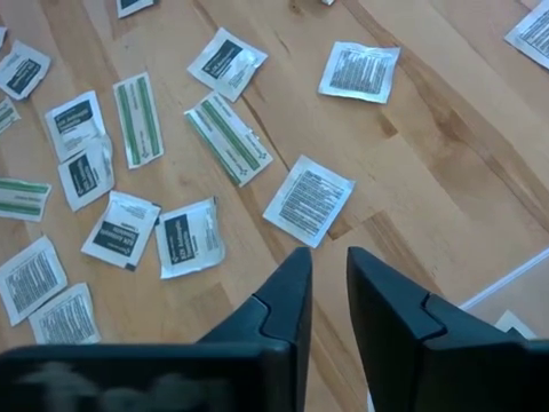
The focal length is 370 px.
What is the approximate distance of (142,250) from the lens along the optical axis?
0.306 m

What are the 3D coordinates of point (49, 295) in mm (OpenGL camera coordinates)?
(-182, -73, -315)

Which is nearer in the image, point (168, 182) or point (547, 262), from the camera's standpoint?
point (547, 262)

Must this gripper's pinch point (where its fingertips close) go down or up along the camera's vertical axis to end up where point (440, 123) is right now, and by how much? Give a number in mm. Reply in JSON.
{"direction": "up", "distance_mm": 80}

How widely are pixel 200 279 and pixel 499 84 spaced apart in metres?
0.271

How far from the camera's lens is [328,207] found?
275mm

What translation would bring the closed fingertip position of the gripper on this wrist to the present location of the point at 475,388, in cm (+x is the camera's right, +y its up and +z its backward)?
(0.6, -0.5, 6.4)

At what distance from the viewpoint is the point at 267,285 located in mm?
80

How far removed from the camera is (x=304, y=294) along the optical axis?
7.6 centimetres

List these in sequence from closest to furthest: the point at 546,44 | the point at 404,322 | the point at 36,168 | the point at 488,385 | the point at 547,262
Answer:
1. the point at 488,385
2. the point at 404,322
3. the point at 547,262
4. the point at 546,44
5. the point at 36,168

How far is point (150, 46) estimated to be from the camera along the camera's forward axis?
360 mm

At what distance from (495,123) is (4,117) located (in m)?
0.445

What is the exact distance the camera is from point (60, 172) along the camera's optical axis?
0.347 meters

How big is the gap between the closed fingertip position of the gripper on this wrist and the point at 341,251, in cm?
16.2

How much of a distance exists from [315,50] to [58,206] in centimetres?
26.0

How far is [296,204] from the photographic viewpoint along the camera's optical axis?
11.10 inches

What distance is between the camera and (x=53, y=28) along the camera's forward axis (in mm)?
399

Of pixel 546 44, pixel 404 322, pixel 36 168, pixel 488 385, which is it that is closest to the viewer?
pixel 488 385

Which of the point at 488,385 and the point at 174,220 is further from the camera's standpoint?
the point at 174,220

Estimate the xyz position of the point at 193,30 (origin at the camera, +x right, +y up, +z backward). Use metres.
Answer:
(-0.075, 0.165, -0.353)

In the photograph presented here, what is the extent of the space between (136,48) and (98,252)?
7.68 inches

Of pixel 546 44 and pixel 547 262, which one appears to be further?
pixel 546 44

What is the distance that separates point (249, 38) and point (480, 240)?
10.05 inches

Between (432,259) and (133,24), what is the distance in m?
0.350

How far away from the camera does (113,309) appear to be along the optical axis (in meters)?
0.299

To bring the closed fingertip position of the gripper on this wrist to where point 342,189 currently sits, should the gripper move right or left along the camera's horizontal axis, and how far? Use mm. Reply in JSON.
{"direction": "right", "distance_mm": 33}

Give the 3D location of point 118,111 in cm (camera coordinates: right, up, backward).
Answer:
(-14.2, 8.6, -34.9)
